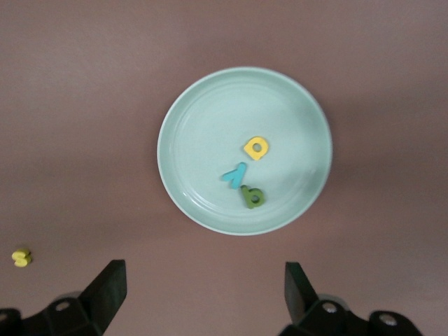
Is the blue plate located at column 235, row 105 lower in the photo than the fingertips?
No
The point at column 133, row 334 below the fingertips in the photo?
Yes
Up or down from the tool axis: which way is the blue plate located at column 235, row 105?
Up
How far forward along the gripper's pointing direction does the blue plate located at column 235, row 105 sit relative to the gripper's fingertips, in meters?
0.160 m
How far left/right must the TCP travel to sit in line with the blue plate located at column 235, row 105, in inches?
Right 0.9 in
